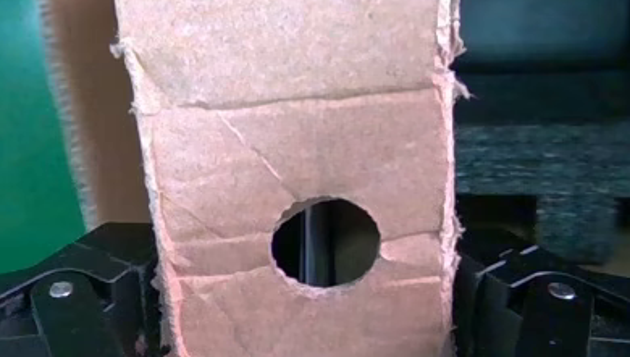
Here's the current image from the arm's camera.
Between the small box at (289, 104) and the point at (503, 260), the lens is nearest to the small box at (289, 104).
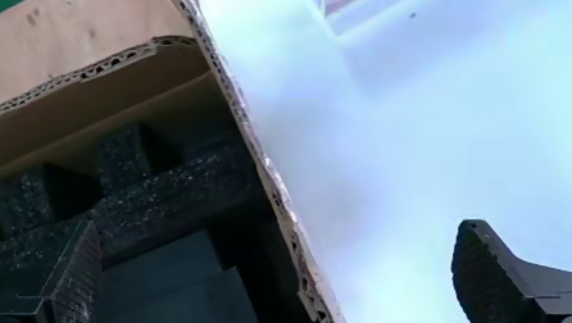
Between the point at (9, 239) and the table-side wall at (278, 276), the lens is nearest to the point at (9, 239).
